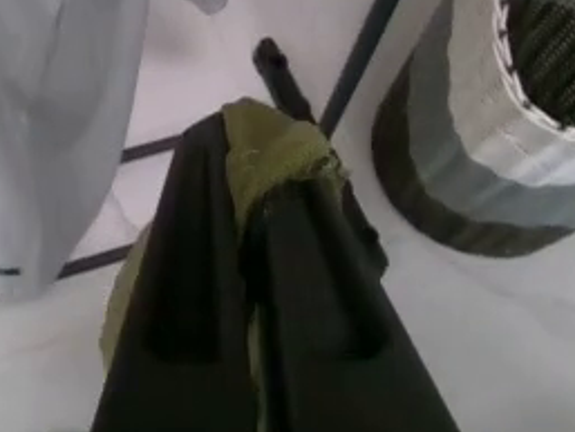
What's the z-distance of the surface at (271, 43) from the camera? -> 1105 millimetres
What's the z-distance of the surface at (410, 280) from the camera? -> 1028 millimetres
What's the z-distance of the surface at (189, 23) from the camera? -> 1128 millimetres
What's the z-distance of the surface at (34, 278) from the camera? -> 654 millimetres
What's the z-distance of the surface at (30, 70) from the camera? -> 420 millimetres
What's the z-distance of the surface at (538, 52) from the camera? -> 1122 millimetres
